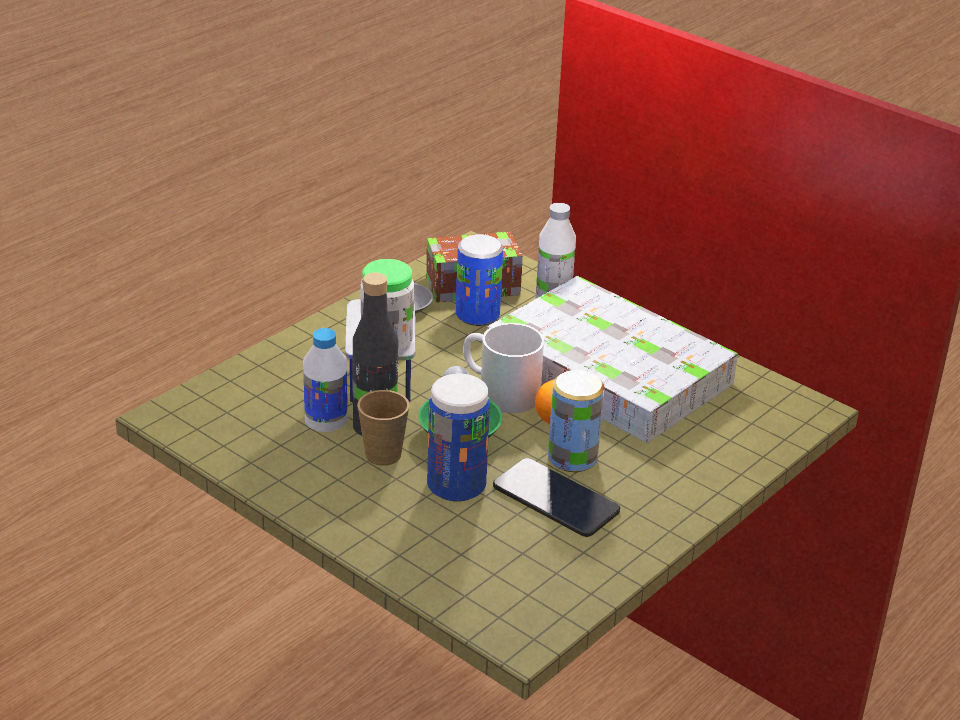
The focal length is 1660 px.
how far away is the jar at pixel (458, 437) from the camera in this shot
approximately 6.7 feet
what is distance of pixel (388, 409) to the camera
approximately 7.1 feet
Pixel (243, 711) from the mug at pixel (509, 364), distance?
approximately 3.4 feet
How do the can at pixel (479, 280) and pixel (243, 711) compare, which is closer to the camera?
the can at pixel (479, 280)
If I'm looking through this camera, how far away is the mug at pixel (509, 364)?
approximately 7.3 feet
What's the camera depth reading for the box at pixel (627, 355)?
approximately 7.5 feet
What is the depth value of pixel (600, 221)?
approximately 9.2 feet
